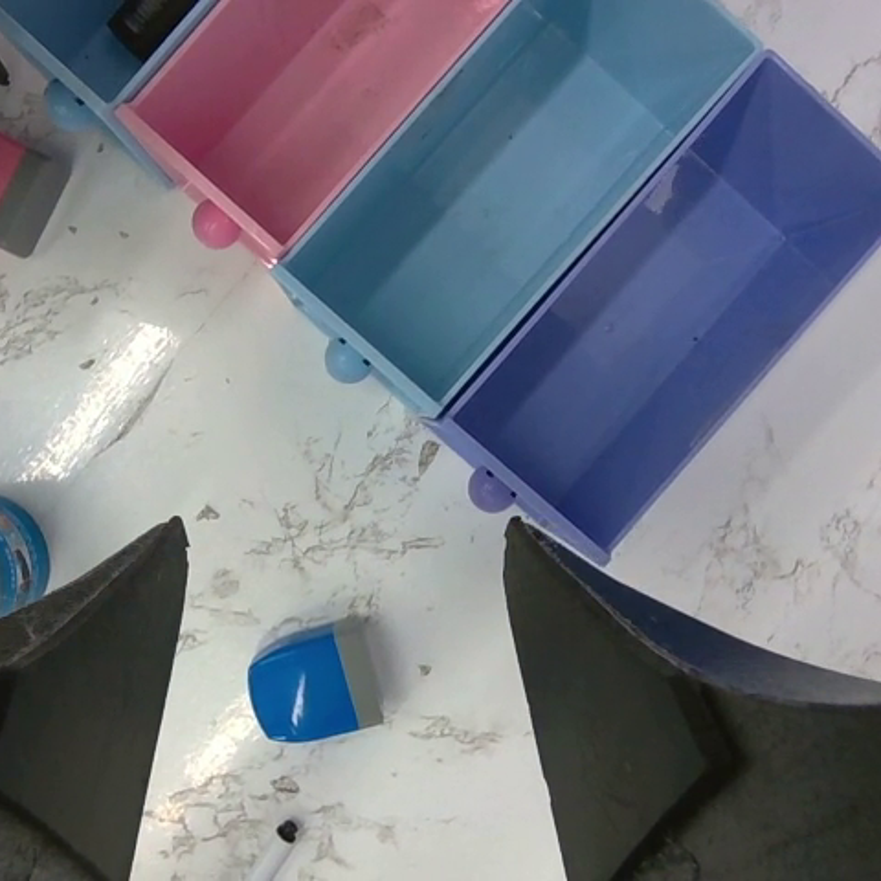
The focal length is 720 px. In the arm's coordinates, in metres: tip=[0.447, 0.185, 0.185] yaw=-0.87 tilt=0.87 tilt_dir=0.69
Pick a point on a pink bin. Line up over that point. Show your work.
Pink bin: at (285, 92)
Going straight down, the gripper lands at: (346, 491)
Offset right in the picture ≈ -0.025 m
Offset up in the picture ≈ 0.172 m
Picture right, in the arm's axes = (cos(yaw), sin(yaw)) = (cos(-0.87), sin(-0.87)) = (0.645, -0.764)
Picture up, in the arm's axes = (-sin(yaw), cos(yaw)) = (0.764, 0.645)
Move = offset right * picture right + offset up * picture up = -0.025 * (0.645, -0.764) + 0.172 * (0.764, 0.645) = (0.115, 0.130) m
Target = tip + move = (0.447, 0.185) + (0.115, 0.130) = (0.562, 0.315) m
Distance to move = sqrt(0.115^2 + 0.130^2) = 0.174 m
Lined up already (within 0.02 m)? 0.174 >= 0.02, so no
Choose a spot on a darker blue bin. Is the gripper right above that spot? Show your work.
Darker blue bin: at (639, 353)
Going straight down, the gripper lands at: (346, 491)
Offset right in the picture ≈ 0.128 m
Offset up in the picture ≈ 0.058 m
Picture right, in the arm's axes = (cos(yaw), sin(yaw)) = (cos(-0.87), sin(-0.87)) = (0.645, -0.764)
Picture up, in the arm's axes = (-sin(yaw), cos(yaw)) = (0.764, 0.645)
Move = offset right * picture right + offset up * picture up = 0.128 * (0.645, -0.764) + 0.058 * (0.764, 0.645) = (0.127, -0.060) m
Target = tip + move = (0.447, 0.185) + (0.127, -0.060) = (0.574, 0.125) m
Distance to move = sqrt(0.127^2 + (-0.060)^2) = 0.140 m
Lined up (within 0.02 m)? 0.140 >= 0.02, so no
